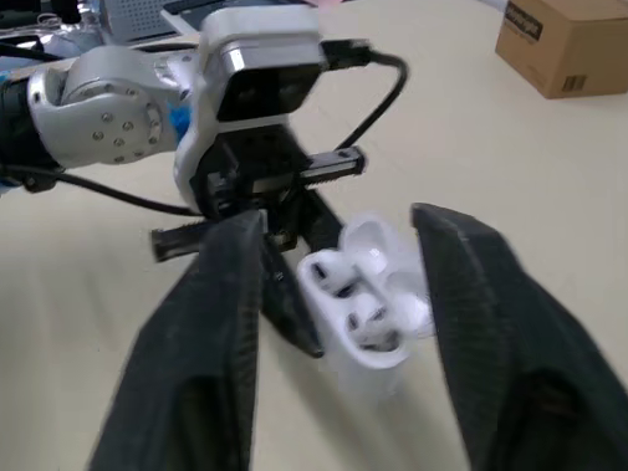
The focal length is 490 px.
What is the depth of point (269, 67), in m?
0.187
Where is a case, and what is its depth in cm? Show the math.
Location: (362, 295)
Opposite edges: (343, 228), (399, 376)
Apparent size = √((399 − 343)² + (376 − 228)²) = 158 px
Physical size ≈ 5.6 cm
Depth = focal length × physical size / apparent size = 490 × 5.6 / 158 = 17.4 cm
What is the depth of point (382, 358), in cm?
15.7
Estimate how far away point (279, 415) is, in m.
0.270
